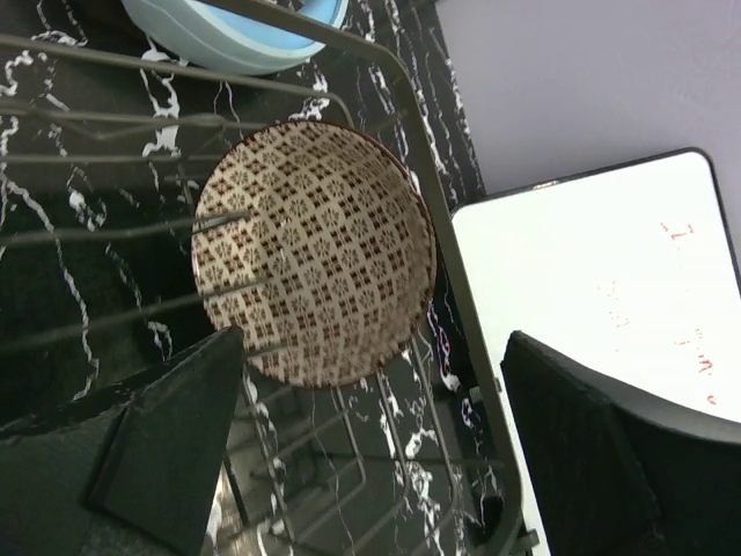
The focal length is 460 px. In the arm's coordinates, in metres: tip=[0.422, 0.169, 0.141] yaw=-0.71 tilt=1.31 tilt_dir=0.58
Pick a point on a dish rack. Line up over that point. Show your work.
Dish rack: at (78, 122)
Going straight down, the gripper lands at: (192, 376)
Error right in the image ≈ -0.075 m
Error up in the image ≈ 0.113 m
Image right, in the arm's axes = (cos(yaw), sin(yaw)) = (cos(-0.71), sin(-0.71)) = (0.758, -0.652)
Image up, in the arm's axes = (-sin(yaw), cos(yaw)) = (0.652, 0.758)
Move = error right × image right + error up × image up = -0.075 × (0.758, -0.652) + 0.113 × (0.652, 0.758) = (0.017, 0.135) m
Goal = tip + move = (0.422, 0.169) + (0.017, 0.135) = (0.439, 0.304) m
Length of the move = √(0.017² + 0.135²) = 0.136 m
Lined up already (within 0.02 m)? 0.136 ≥ 0.02, so no
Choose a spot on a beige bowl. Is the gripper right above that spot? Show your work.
Beige bowl: at (338, 231)
Going straight down, the gripper lands at: (192, 376)
Error right in the image ≈ 0.031 m
Error up in the image ≈ 0.067 m
Image right, in the arm's axes = (cos(yaw), sin(yaw)) = (cos(-0.71), sin(-0.71)) = (0.758, -0.652)
Image up, in the arm's axes = (-sin(yaw), cos(yaw)) = (0.652, 0.758)
Move = error right × image right + error up × image up = 0.031 × (0.758, -0.652) + 0.067 × (0.652, 0.758) = (0.067, 0.031) m
Goal = tip + move = (0.422, 0.169) + (0.067, 0.031) = (0.489, 0.200) m
Length of the move = √(0.067² + 0.031²) = 0.074 m
Lined up (within 0.02 m)? 0.074 ≥ 0.02, so no
